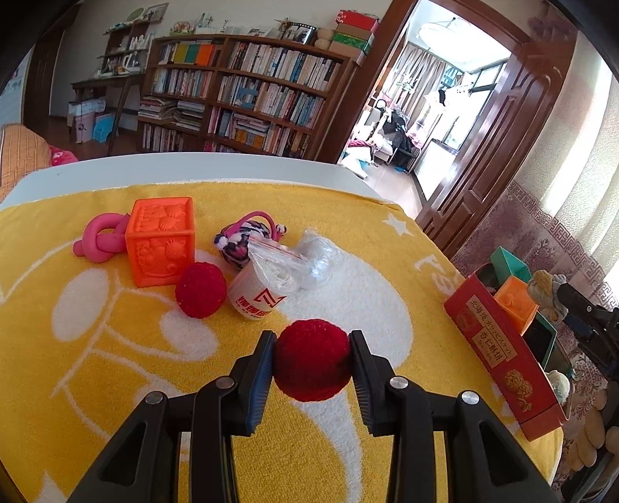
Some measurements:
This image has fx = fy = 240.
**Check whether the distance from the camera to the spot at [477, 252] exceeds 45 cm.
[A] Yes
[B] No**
[A]

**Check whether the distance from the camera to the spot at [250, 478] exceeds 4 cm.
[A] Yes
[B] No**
[A]

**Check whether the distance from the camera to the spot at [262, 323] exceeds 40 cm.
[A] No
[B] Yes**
[A]

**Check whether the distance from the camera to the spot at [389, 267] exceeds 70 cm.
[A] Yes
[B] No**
[B]

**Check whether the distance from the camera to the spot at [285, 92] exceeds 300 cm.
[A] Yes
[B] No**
[B]

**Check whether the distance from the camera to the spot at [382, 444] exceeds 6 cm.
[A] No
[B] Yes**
[B]

